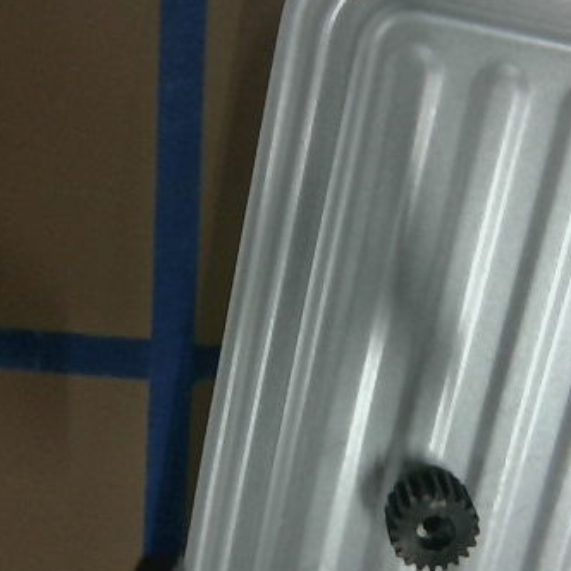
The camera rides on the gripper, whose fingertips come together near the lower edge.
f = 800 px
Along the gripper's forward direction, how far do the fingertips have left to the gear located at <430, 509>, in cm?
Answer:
2.3cm.
